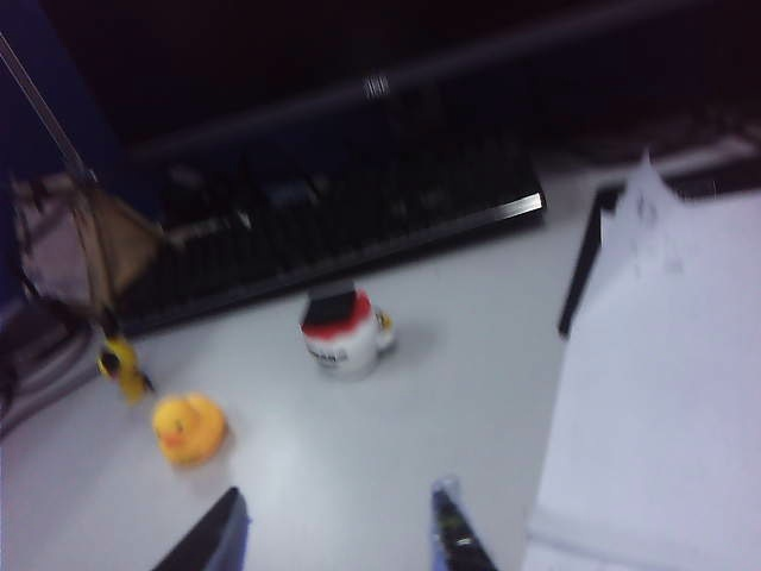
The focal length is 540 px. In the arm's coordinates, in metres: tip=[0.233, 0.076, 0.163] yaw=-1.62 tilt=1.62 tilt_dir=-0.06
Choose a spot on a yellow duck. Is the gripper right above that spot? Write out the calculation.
Yellow duck: at (188, 422)
Spot straight below the gripper: below the picture
Error right in the picture: about -0.176 m
Error up in the picture: about 0.199 m
Picture right, in the arm's axes = (cos(yaw), sin(yaw)) = (cos(-1.62), sin(-1.62)) = (-0.049, -0.999)
Picture up, in the arm's axes = (-sin(yaw), cos(yaw)) = (0.999, -0.049)
Move = error right * picture right + error up * picture up = -0.176 * (-0.049, -0.999) + 0.199 * (0.999, -0.049) = (0.207, 0.166) m
Goal = tip + move = (0.233, 0.076) + (0.207, 0.166) = (0.440, 0.242) m
Length of the move = sqrt(0.207^2 + 0.166^2) = 0.265 m
Lined up (within 0.02 m)? 0.265 >= 0.02, so no
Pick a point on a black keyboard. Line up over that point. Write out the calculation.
Black keyboard: at (358, 219)
Spot straight below the gripper: below the picture
Error right in the picture: about -0.065 m
Error up in the picture: about 0.418 m
Picture right, in the arm's axes = (cos(yaw), sin(yaw)) = (cos(-1.62), sin(-1.62)) = (-0.049, -0.999)
Picture up, in the arm's axes = (-sin(yaw), cos(yaw)) = (0.999, -0.049)
Move = error right * picture right + error up * picture up = -0.065 * (-0.049, -0.999) + 0.418 * (0.999, -0.049) = (0.421, 0.044) m
Goal = tip + move = (0.233, 0.076) + (0.421, 0.044) = (0.654, 0.120) m
Length of the move = sqrt(0.421^2 + 0.044^2) = 0.423 m
Lined up before the move (within 0.02 m)? 0.423 >= 0.02, so no
